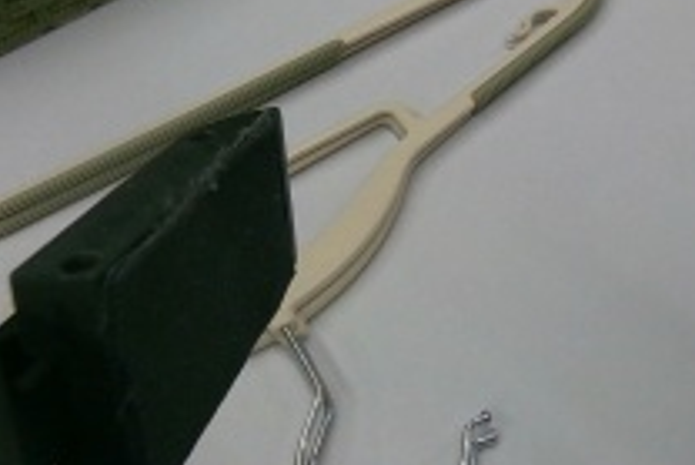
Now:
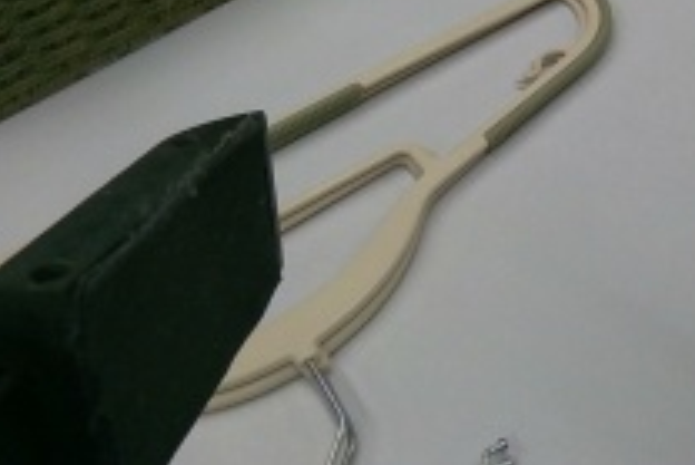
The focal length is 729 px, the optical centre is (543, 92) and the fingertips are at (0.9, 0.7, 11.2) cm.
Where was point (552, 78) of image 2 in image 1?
[542, 38]
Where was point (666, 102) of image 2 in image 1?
[660, 64]
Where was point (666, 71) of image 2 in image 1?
[661, 33]
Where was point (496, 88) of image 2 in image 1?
[484, 47]
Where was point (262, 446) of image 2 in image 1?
[236, 414]
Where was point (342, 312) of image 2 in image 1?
[320, 278]
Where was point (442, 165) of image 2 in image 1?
[427, 126]
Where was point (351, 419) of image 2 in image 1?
[328, 387]
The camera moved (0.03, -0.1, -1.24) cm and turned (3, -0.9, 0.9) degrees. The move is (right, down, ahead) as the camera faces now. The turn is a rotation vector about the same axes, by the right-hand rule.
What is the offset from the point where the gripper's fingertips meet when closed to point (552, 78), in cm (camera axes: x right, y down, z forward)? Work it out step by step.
Match in image 1: (542, 38)
Lens distortion: small
Without the rotation = (542, 38) rotated by (-3, 0.9, -0.9) degrees = (553, 76)
Disparity in y = 76 - 78 = -2 px, too small to triangulate
Depth by eye ~ 33.5 cm
Right of the camera = (x - centre x) * depth / focal length = (552 - 543) * 33.5 / 729 = 0.4 cm
Down from the camera = (y - centre y) * depth / focal length = (78 - 92) * 33.5 / 729 = -0.6 cm
Offset = (right, down, depth) - fingertips = (0.4, -0.6, 33.5) - (0.9, 0.7, 11.2) = (-0.5, -1.3, 22.3) cm
Between the fingers? no
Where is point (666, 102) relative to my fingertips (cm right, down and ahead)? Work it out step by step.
Match in image 1: (660, 64)
Lens distortion: small
Without the rotation = (660, 64) rotated by (-3, 0.9, -0.9) degrees = (672, 100)
Disparity in x = 672 - 666 = 6 px, too small to triangulate
Depth by eye ~ 32.2 cm
Right of the camera = (x - centre x) * depth / focal length = (666 - 543) * 32.2 / 729 = 5.4 cm
Down from the camera = (y - centre y) * depth / focal length = (102 - 92) * 32.2 / 729 = 0.4 cm
Offset = (right, down, depth) - fingertips = (5.4, 0.4, 32.2) - (0.9, 0.7, 11.2) = (4.5, -0.3, 21.0) cm
Between the fingers? no
